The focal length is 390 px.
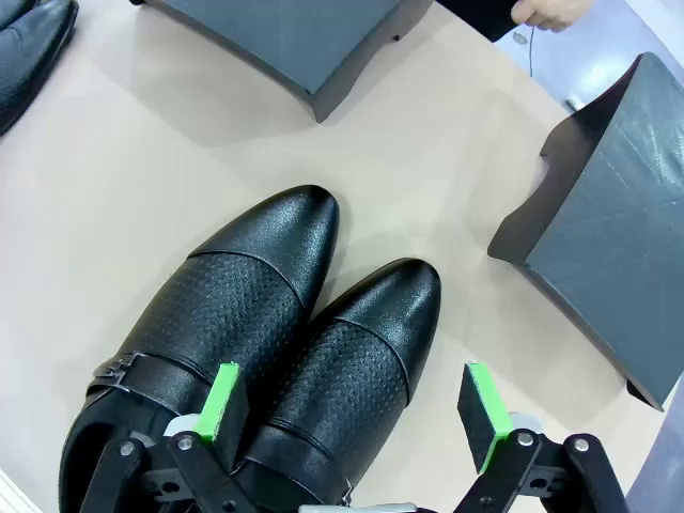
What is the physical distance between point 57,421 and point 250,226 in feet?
0.697

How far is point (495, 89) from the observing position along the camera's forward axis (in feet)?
1.046

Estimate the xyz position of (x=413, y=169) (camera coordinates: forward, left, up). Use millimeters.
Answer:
(289, -54, 72)

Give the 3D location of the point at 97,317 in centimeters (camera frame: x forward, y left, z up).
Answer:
(23.4, 17.4, -3.9)

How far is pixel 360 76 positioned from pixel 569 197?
7.43 inches

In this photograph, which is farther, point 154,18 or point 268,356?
point 154,18

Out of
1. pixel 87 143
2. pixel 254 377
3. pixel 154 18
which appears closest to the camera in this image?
pixel 254 377

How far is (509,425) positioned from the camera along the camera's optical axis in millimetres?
100

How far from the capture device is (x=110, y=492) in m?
0.073

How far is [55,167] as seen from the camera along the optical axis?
0.242 meters

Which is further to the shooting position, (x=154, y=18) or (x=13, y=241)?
(x=154, y=18)

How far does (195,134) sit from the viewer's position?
0.265 m

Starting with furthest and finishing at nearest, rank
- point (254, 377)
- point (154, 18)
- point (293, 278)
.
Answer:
point (154, 18) > point (293, 278) > point (254, 377)

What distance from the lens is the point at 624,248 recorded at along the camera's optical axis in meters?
0.228

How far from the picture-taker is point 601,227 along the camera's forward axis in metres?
0.228

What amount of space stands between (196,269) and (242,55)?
0.477 feet

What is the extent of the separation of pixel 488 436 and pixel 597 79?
1815 mm

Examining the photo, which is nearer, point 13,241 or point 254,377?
point 254,377

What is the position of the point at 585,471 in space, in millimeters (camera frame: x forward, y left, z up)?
(78, -65, -56)

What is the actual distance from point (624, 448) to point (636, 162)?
11.29 inches

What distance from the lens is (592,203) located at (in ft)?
0.746

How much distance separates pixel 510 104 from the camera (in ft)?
1.048

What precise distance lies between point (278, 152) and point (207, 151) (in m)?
0.053
